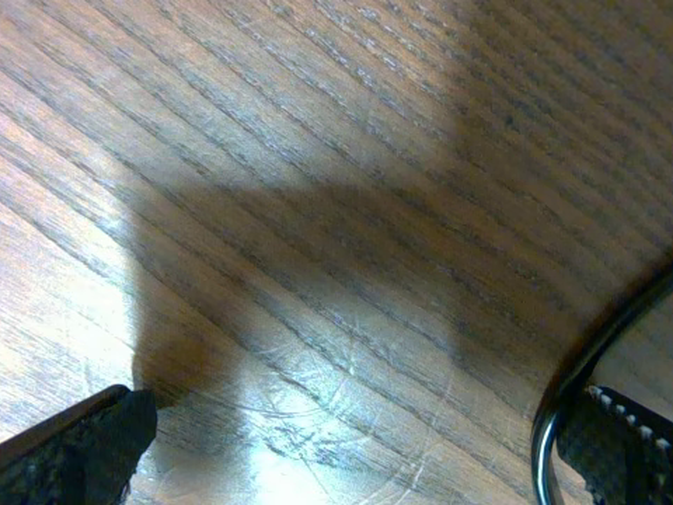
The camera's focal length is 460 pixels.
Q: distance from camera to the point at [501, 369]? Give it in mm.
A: 91 mm
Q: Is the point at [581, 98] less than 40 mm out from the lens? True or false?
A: false
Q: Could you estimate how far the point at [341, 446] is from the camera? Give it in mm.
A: 99 mm
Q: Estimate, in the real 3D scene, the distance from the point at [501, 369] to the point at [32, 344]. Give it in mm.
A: 98 mm
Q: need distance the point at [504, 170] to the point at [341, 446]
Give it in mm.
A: 67 mm
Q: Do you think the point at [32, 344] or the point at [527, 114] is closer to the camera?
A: the point at [527, 114]
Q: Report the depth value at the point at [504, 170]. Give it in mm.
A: 80 mm
